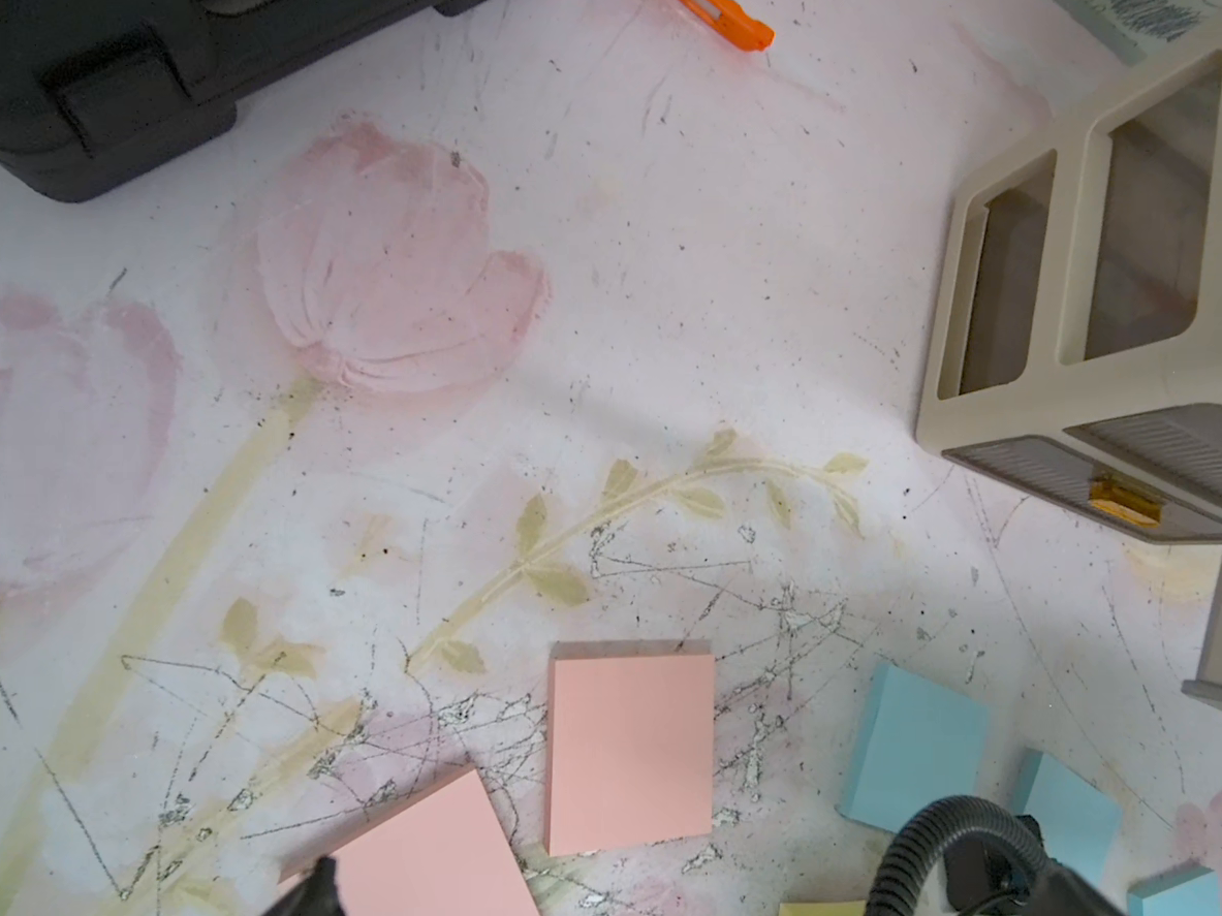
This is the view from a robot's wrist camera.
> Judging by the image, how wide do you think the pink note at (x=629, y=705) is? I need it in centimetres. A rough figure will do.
8 centimetres
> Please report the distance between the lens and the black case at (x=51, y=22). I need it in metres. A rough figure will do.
Maybe 0.19 metres.
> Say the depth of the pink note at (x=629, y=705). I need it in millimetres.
It's about 308 millimetres away.
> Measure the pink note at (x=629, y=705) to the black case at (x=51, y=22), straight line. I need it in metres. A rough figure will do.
Approximately 0.28 metres.
